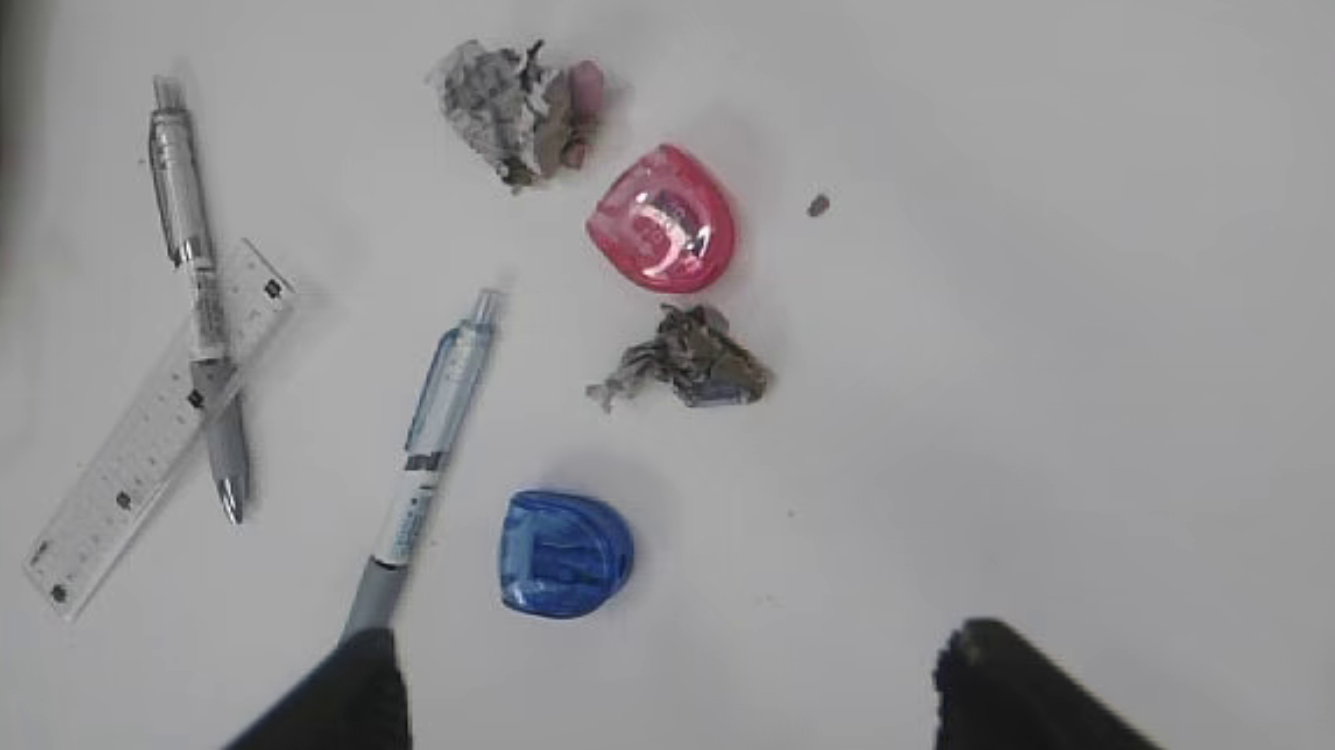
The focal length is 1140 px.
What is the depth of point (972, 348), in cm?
32.7
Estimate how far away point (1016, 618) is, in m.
0.331
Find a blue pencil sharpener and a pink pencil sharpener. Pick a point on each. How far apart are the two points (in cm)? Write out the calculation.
Blue pencil sharpener: pixel (567, 543), depth ≈ 34.7 cm
Pink pencil sharpener: pixel (665, 222), depth ≈ 33.0 cm
Gap across the image ≈ 10.0 cm
Depth gap = 34.7 - 33.0 = 1.7 cm
Distance = sqrt(gap across the image^2 + depth gap^2) = sqrt(10.0^2 + 1.7^2) = 10.1 cm
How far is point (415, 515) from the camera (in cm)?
36.8
